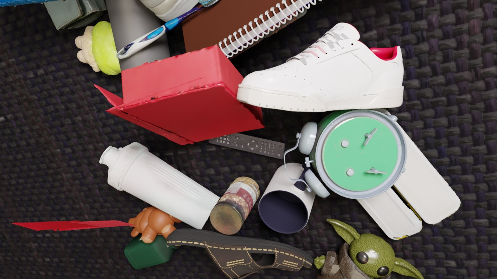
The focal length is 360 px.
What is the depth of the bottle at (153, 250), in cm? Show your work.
Edge pixels: (127, 260), (176, 247)
Actual size parallel to the image plane: about 10.6 cm
Apparent size = sqrt((176 - 127)^2 + (260 - 247)^2) = 51 px
Depth = focal length * actual size / apparent size = 360 * 10.6 / 51 = 74.8 cm
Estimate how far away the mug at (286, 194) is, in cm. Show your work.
Edge pixels: (287, 163), (287, 234)
Actual size parallel to the image plane: about 11.5 cm
Apparent size = 234 - 163 = 71 px
Depth = focal length * actual size / apparent size = 360 * 11.5 / 71 = 58.3 cm
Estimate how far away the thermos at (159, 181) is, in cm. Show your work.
Edge pixels: (103, 152), (210, 212)
Actual size parallel to the image plane: about 23.2 cm
Apparent size = sqrt((210 - 103)^2 + (212 - 152)^2) = 123 px
Depth = focal length * actual size / apparent size = 360 * 23.2 / 123 = 67.9 cm
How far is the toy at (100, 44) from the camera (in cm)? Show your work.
Edge pixels: (99, 21), (111, 75)
Actual size parallel to the image plane: about 9.7 cm
Apparent size = sqrt((111 - 99)^2 + (75 - 21)^2) = 55 px
Depth = focal length * actual size / apparent size = 360 * 9.7 / 55 = 63.5 cm
